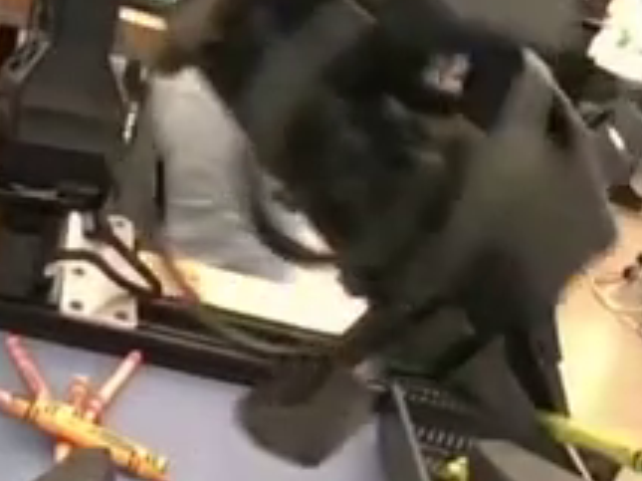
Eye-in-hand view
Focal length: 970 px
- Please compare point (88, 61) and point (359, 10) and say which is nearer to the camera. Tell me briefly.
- I'd say point (359, 10).
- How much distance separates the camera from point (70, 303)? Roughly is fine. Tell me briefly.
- 62 centimeters, roughly.
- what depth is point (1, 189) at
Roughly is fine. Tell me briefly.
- 57 centimeters or so.
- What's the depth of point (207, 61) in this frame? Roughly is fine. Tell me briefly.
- I'd estimate 32 centimeters.
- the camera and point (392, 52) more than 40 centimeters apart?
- No
